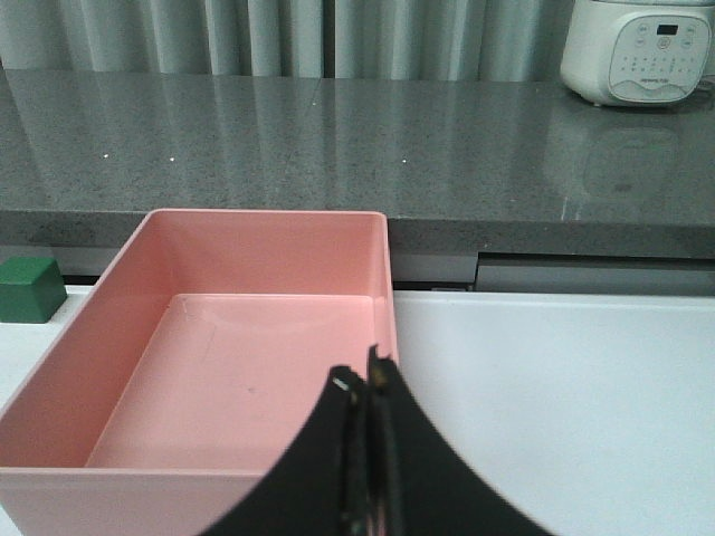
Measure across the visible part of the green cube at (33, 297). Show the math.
Physical span ≈ 6.8 cm
Edges: (33, 257), (33, 323)
Span in the image = 323 - 257 = 66 px
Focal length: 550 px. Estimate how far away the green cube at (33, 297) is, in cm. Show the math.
Distance from the camera = focal length × physical span / span in the image = 550 × 6.8 / 66 = 56.7 cm
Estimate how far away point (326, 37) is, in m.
1.119
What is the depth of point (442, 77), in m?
1.150
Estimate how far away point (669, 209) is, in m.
0.608
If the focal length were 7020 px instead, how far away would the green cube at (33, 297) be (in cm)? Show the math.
Distance from the camera = focal length × physical span / span in the image = 7020 × 6.8 / 66 = 723.3 cm
